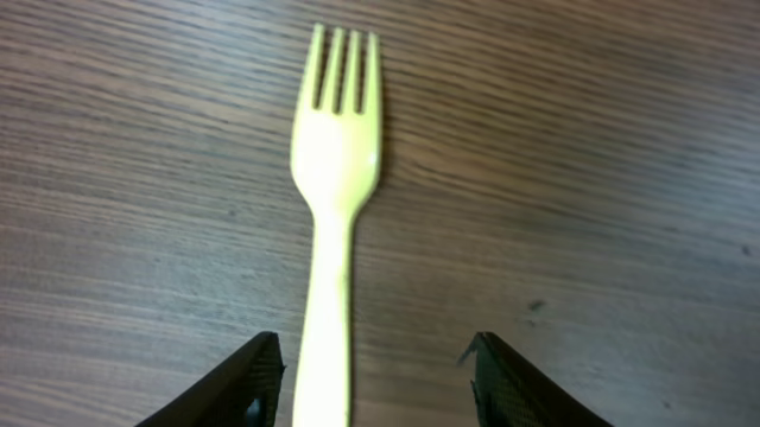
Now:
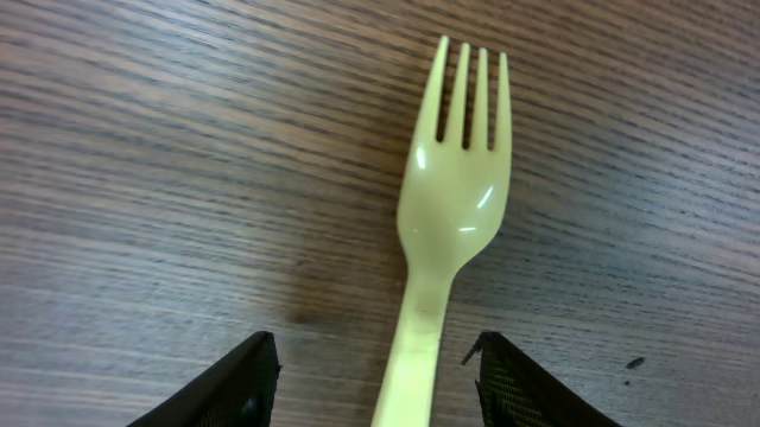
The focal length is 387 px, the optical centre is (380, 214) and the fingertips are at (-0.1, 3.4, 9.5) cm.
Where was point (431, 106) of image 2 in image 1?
[310, 80]
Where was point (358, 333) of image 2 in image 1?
[285, 271]
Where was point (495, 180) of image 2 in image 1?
[367, 139]
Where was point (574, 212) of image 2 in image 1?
[457, 167]
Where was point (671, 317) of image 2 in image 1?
[565, 263]
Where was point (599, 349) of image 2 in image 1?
[499, 291]
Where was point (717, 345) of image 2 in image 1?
[615, 290]
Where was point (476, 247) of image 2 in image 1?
[363, 196]
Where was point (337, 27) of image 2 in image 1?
[240, 23]
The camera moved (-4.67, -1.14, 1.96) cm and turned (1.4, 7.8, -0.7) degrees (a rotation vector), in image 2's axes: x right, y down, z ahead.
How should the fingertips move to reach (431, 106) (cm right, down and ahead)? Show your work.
In image 1: (310, 80)
Lens distortion: small
Corrected for the turn = (310, 80) rotated by (-1.4, -7.8, 0.7) degrees = (256, 85)
Parallax in x = 256 - 431 = -175 px
Pixels from centre = 256 - 380 = -124 px
Depth = (focal length · move right - pixels from centre · move ahead) / parallax = (387 · (-4.67) - (-124) · 1.96) / (-175) = (-1807.29 - (-243.04)) / (-175) = -1564.25 / (-175) = 8.9 cm
Right of the camera = (x - centre x) · depth / focal length = (431 - 380) · 8.9 / 387 = 1.2 cm
Down from the camera = (y - centre y) · depth / focal length = (106 - 214) · 8.9 / 387 = -2.5 cm
From the fingertips = (right, down, depth) - fingertips = (1.2, -2.5, 8.9) - (-0.1, 3.4, 9.5) = (1.3, -5.9, -0.6) cm
Between the fingers? no
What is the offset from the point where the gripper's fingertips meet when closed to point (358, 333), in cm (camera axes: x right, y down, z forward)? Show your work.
In image 1: (285, 271)
Lens distortion: small
Corrected for the turn = (285, 271) rotated by (-1.4, -7.8, 0.7) degrees = (226, 282)
Parallax in x = 226 - 358 = -132 px
Pixels from centre = 226 - 380 = -154 px
Depth = (focal length · move right - pixels from centre · move ahead) / parallax = (387 · (-4.67) - (-154) · 1.96) / (-132) = (-1807.29 - (-301.84)) / (-132) = -1505.45 / (-132) = 11.4 cm
Right of the camera = (x - centre x) · depth / focal length = (358 - 380) · 11.4 / 387 = -0.6 cm
Down from the camera = (y - centre y) · depth / focal length = (333 - 214) · 11.4 / 387 = 3.5 cm
From the fingertips = (right, down, depth) - fingertips = (-0.6, 3.5, 11.4) - (-0.1, 3.4, 9.5) = (-0.5, 0.1, 1.9) cm
Between the fingers? no
